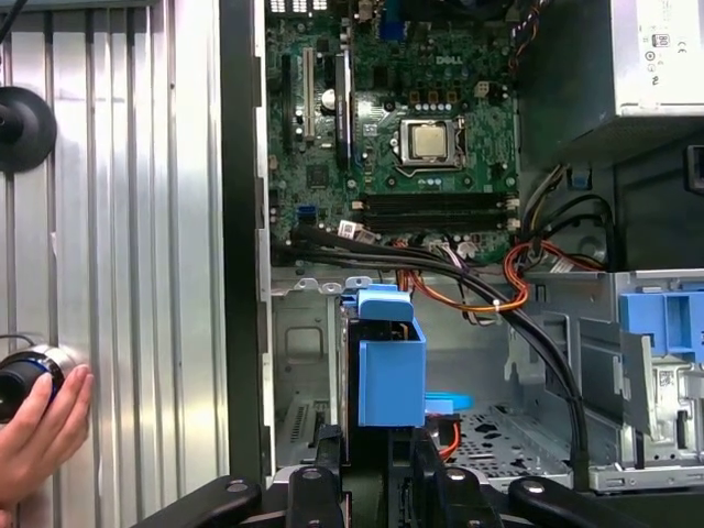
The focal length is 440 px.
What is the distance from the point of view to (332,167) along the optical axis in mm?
419

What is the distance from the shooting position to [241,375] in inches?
10.14

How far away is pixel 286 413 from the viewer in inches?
15.31

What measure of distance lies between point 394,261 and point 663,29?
243 mm

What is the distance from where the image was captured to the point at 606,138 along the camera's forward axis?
333mm

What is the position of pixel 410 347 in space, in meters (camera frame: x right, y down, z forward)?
(0.017, 0.022, 0.125)

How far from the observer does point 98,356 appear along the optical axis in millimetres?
423

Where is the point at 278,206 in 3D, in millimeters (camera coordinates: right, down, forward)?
(-70, -60, 411)

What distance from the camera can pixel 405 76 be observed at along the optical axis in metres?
0.424

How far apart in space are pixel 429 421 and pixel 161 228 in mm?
311

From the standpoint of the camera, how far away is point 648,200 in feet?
1.291

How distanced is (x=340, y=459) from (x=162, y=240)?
0.361 m

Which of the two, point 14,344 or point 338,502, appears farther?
point 14,344

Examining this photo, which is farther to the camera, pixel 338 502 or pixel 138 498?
pixel 138 498

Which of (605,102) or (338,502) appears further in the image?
(605,102)

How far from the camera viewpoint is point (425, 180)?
0.423 metres

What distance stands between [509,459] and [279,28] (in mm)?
431

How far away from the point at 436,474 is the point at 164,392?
38.2cm

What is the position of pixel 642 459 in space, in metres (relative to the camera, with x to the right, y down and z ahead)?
(0.192, 0.125, 0.284)

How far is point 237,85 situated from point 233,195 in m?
0.067

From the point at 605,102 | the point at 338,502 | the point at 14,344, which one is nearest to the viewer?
the point at 338,502

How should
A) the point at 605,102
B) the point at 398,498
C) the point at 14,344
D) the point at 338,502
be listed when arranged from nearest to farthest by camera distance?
the point at 338,502, the point at 398,498, the point at 605,102, the point at 14,344

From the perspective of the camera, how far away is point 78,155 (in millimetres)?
425
